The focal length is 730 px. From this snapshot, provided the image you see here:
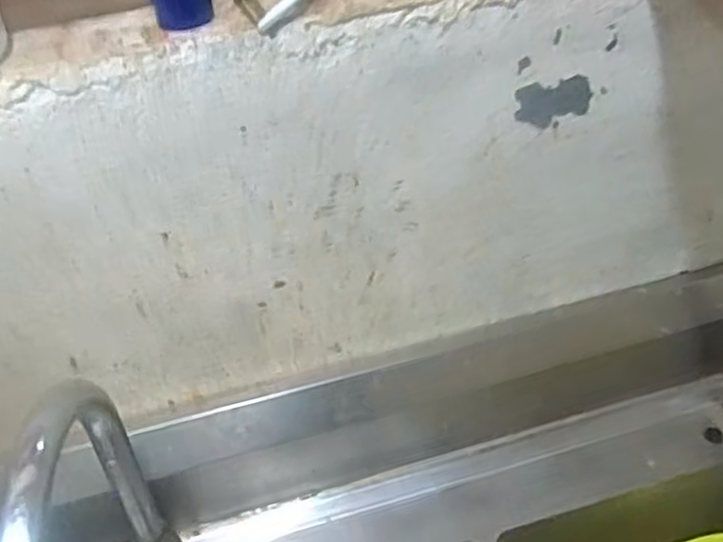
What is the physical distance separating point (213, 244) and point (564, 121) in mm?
279

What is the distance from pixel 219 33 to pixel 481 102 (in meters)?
0.20

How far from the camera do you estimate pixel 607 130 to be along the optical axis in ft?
1.90

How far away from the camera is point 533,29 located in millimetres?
503

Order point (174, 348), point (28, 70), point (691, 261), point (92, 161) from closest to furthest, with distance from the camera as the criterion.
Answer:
point (28, 70) → point (92, 161) → point (174, 348) → point (691, 261)

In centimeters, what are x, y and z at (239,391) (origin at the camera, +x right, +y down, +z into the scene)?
(-11.0, 10.8, 65.5)

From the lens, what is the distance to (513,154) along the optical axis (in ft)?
1.84

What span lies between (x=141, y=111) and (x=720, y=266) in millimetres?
570

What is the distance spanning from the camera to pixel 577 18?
1.667ft

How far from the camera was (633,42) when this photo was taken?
53.1 centimetres

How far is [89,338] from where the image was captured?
0.56 meters

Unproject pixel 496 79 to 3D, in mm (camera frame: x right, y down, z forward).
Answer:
(94, -135, 516)

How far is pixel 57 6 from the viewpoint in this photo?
462mm

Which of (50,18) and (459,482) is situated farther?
(459,482)

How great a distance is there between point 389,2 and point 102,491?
1.561ft

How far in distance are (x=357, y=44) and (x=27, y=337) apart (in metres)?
0.33

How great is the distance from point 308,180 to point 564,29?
0.21m

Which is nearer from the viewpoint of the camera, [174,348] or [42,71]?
[42,71]

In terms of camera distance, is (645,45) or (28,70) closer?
(28,70)

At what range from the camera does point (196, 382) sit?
0.64 meters

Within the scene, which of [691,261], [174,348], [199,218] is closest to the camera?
[199,218]

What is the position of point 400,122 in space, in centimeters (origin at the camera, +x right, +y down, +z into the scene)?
(2.7, -10.6, 51.8)

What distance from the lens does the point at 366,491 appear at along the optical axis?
0.74 metres
